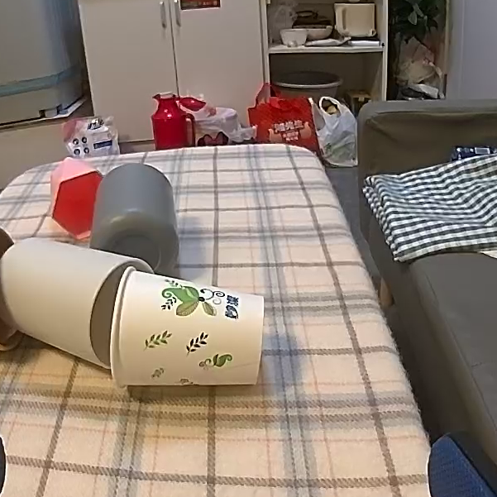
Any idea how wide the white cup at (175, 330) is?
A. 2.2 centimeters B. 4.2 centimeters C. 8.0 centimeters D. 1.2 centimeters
C

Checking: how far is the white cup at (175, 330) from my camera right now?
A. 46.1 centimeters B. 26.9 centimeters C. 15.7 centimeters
B

